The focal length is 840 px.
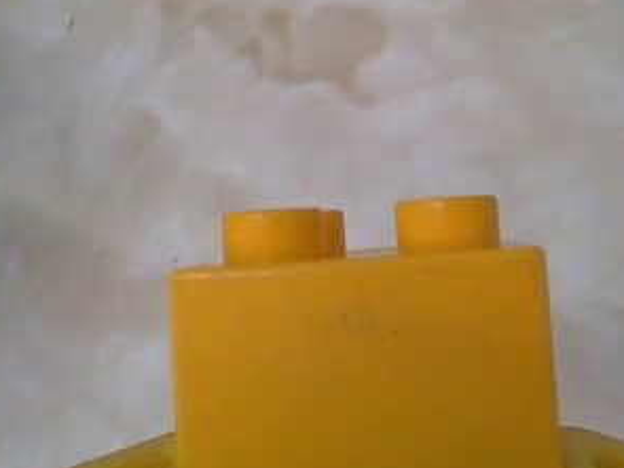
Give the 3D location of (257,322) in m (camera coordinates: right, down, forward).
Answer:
(-0.005, 0.007, 0.073)

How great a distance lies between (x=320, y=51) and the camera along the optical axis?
22.7 centimetres

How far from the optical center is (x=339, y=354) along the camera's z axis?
7.2 centimetres

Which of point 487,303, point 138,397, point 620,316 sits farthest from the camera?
point 138,397

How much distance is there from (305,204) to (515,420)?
15.3 cm

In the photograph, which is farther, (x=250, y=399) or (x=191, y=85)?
(x=191, y=85)

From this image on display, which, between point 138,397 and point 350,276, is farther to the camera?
point 138,397

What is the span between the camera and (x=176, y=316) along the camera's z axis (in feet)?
0.244

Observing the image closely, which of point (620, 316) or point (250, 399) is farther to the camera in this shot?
point (620, 316)

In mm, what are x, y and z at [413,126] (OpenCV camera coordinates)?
(26, -28, 212)

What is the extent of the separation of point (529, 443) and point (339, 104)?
16.0 cm

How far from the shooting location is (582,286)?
0.188 metres

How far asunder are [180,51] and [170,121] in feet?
0.071

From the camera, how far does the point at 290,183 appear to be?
222 millimetres

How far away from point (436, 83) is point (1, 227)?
5.46 inches

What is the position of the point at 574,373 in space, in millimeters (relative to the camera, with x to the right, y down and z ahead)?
(59, 31, 185)

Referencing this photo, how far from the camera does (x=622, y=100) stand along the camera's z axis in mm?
192

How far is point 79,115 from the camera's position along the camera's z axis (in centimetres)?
25.5

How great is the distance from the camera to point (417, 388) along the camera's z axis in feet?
0.233

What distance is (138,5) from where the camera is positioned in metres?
0.255

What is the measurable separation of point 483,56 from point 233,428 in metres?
0.156

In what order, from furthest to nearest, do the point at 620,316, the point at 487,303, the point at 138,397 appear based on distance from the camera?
the point at 138,397 > the point at 620,316 > the point at 487,303

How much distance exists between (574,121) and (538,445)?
0.458 ft
